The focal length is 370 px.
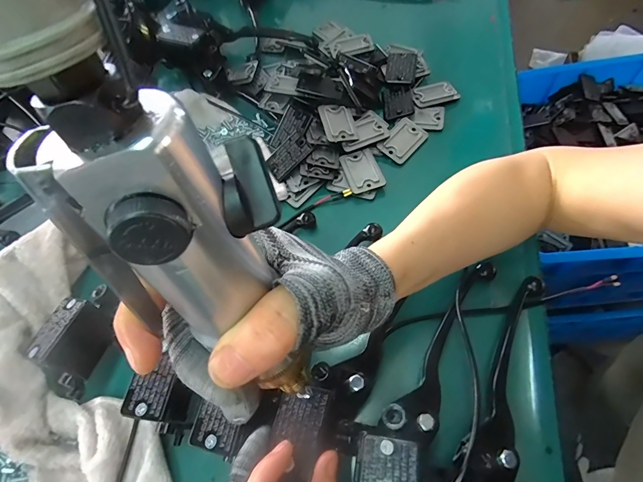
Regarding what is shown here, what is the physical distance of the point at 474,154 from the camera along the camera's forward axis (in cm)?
39.9

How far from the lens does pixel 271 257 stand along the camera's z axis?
0.155 m

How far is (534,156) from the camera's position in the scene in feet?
0.897

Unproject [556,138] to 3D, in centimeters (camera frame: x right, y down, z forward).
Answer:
(40.6, -17.7, 63.3)

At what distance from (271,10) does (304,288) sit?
64.5cm

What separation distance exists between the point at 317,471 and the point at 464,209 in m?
0.188

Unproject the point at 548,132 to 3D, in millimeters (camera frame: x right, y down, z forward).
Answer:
(398, -190, 641)

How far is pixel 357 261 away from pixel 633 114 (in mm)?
757

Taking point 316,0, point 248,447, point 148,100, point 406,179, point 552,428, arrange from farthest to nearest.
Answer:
point 316,0 → point 406,179 → point 552,428 → point 248,447 → point 148,100

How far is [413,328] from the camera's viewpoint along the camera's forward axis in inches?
12.30

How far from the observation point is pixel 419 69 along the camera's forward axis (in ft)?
1.475

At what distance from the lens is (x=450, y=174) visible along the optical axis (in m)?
0.401

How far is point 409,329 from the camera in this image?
312mm

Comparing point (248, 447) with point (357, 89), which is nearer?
point (248, 447)

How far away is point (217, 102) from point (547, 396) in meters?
0.471

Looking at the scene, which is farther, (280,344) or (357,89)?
(357,89)

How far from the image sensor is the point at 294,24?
0.639 meters

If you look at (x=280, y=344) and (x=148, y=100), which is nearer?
(x=148, y=100)

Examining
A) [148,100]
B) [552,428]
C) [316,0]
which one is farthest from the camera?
[316,0]

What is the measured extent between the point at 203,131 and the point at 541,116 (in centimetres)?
58.6

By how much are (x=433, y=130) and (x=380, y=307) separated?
289 millimetres

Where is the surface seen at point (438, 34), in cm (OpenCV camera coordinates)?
(18.3, -32.3, 57.2)

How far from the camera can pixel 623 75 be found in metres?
0.672
